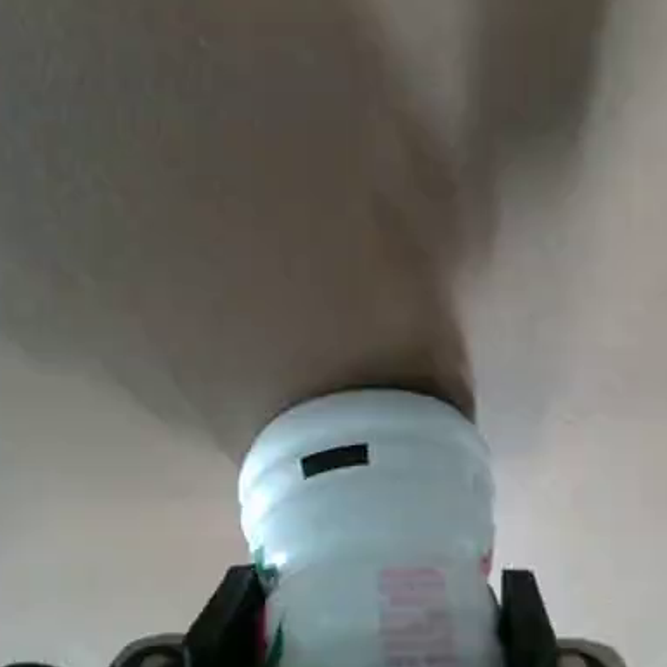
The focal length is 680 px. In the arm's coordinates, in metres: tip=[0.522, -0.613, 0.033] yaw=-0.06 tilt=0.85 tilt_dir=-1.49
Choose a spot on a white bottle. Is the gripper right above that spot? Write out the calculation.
White bottle: pixel (368, 596)
Spot straight below the gripper: (367, 457)
Gap right in the picture ≈ -0.003 m
Gap up in the picture ≈ 0.032 m (measured in the arm's xy plane; from this camera angle, the point appears below the landing spot)
Picture right, in the arm's axes = (cos(yaw), sin(yaw)) = (cos(-0.06), sin(-0.06)) = (0.998, -0.060)
Picture up, in the arm's axes = (-sin(yaw), cos(yaw)) = (0.060, 0.998)
Move = gap right * picture right + gap up * picture up = -0.003 * (0.998, -0.060) + 0.032 * (0.060, 0.998) = (-0.001, 0.032) m
Goal = tip + move = (0.522, -0.613) + (-0.001, 0.032) = (0.521, -0.581) m
Length of the move = sqrt((-0.001)^2 + 0.032^2) = 0.032 m
Lined up (within 0.02 m)? 0.032 >= 0.02, so no
